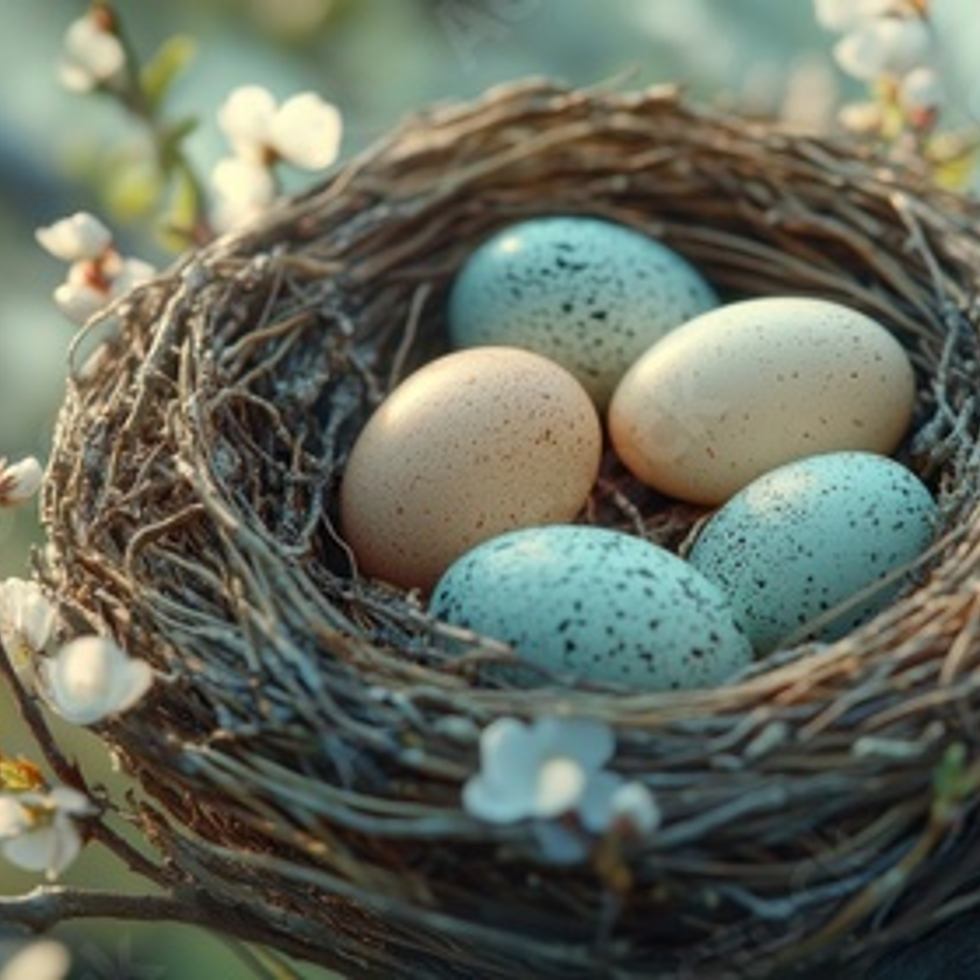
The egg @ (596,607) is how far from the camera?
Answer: about 30.6cm
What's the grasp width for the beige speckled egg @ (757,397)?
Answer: about 1.8cm
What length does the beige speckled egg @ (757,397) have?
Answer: about 3.3cm
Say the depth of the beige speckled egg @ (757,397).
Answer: about 34.4cm
